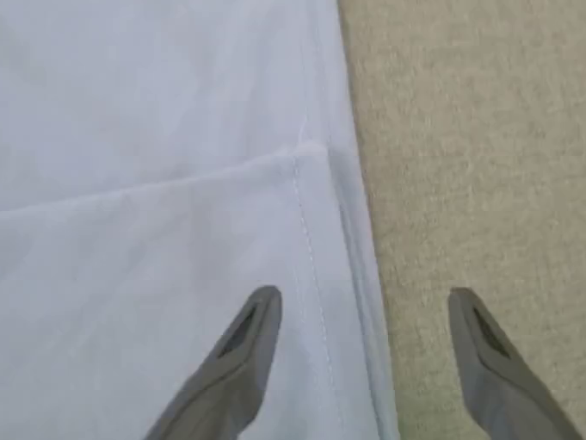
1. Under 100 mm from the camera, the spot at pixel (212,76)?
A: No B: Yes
A: No
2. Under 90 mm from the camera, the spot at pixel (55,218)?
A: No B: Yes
A: No
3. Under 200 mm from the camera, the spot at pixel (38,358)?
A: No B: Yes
B: Yes
